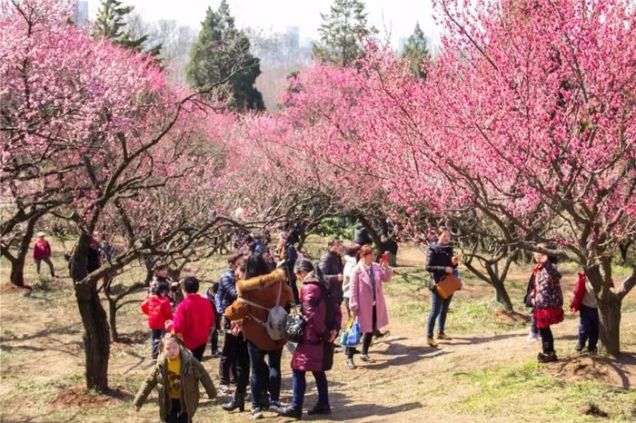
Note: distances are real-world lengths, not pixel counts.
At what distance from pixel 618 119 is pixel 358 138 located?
452 inches

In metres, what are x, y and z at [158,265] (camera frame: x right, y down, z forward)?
(-2.19, 0.74, 9.57)

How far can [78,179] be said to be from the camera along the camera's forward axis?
1522 centimetres

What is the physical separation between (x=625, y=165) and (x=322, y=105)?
2784cm

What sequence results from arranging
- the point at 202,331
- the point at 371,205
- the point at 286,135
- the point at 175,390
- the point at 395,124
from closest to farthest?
1. the point at 175,390
2. the point at 202,331
3. the point at 395,124
4. the point at 371,205
5. the point at 286,135

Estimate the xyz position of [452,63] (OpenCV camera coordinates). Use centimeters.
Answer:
(170, -187, 886)

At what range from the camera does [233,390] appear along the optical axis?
8.55 m

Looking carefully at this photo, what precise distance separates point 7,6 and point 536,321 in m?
13.1

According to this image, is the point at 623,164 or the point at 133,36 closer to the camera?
the point at 623,164

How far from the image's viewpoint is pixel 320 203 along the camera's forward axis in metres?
23.5

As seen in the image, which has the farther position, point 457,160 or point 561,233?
point 561,233

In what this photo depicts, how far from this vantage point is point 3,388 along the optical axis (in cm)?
1009

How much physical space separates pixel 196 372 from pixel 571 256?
4005 mm

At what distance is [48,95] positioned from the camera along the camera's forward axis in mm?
10969

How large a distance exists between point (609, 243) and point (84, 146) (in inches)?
263

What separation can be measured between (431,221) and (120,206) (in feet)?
42.6

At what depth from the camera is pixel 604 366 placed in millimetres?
7426

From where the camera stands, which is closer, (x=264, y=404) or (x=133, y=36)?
(x=264, y=404)

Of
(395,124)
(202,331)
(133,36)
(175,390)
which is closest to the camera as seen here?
(175,390)

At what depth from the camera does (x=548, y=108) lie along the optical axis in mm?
7504

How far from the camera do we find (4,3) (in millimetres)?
15742

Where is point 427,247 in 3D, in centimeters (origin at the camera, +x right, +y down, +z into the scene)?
(172, 56, 1097)

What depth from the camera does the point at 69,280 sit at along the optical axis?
1939 cm
